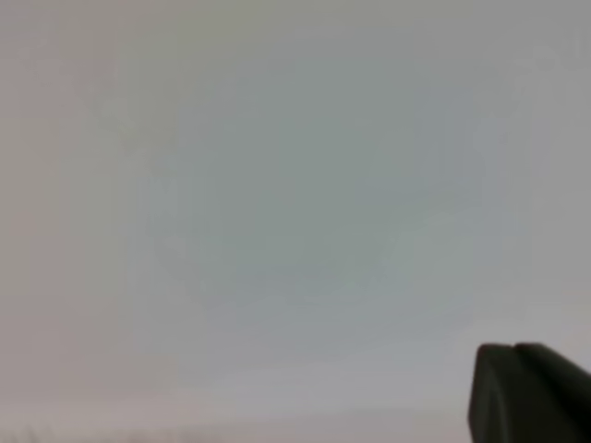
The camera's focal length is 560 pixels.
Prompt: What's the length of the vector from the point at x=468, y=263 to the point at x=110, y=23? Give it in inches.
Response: 16.3 in

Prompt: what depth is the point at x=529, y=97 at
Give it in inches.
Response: 20.2 in

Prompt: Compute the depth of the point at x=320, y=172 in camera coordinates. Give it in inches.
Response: 21.6 in

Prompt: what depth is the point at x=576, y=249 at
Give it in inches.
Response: 22.4 in

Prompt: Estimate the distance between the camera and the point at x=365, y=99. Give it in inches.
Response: 20.4 in

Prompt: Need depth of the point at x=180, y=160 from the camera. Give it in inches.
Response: 21.8 in

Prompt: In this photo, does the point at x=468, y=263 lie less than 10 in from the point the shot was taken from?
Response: nope

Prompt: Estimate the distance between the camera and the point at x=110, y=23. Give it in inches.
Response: 19.8 in

